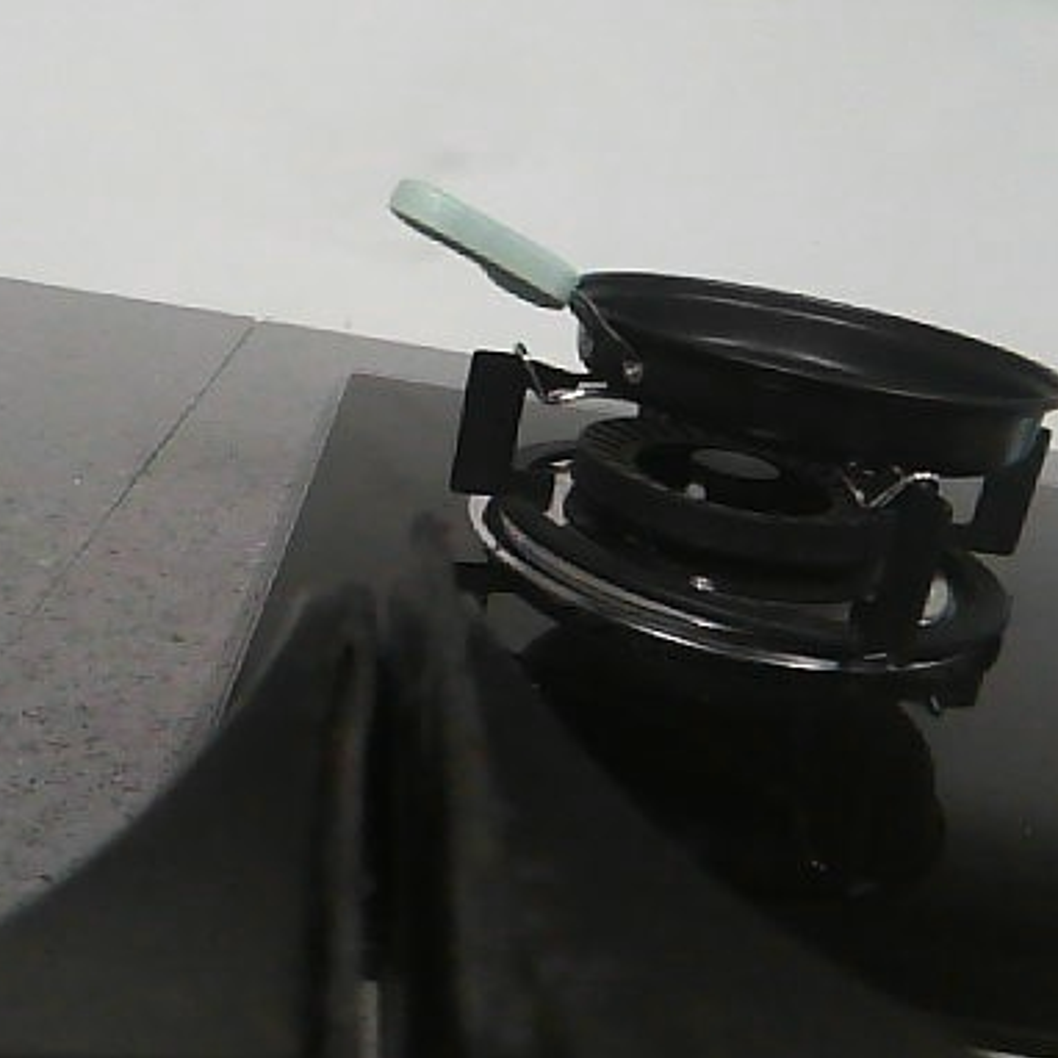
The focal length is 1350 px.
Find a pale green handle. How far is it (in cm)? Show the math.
Location: (480, 242)
Endpoints: (393, 190), (571, 296)
Size in pixels = sqrt((571 - 393)^2 + (296 - 190)^2) = 207 px
True size ≈ 6.3 cm
Distance from the camera = focal length * true size / size in pixels = 1350 * 6.3 / 207 = 41.1 cm
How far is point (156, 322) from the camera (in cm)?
71.7
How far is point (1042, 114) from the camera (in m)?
0.698
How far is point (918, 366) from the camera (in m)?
0.499
